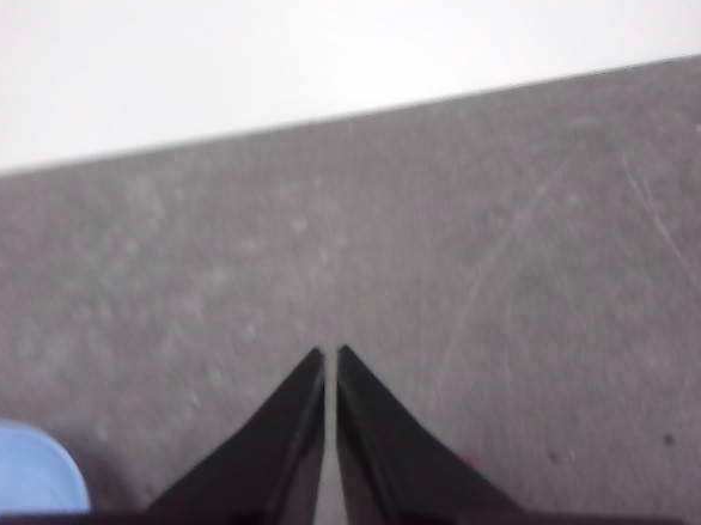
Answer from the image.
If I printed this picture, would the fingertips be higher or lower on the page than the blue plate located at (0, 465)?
In the picture, the fingertips appear higher than the blue plate located at (0, 465).
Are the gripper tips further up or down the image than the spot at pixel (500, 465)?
In the image, the gripper tips appear further up.
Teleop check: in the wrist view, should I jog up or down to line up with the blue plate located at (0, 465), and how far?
In the gripper's frame, the blue plate sits relative to its pointing line, up or down, at 14.4 centimetres down.
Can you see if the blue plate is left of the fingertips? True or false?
true
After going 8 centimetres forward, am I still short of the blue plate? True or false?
true
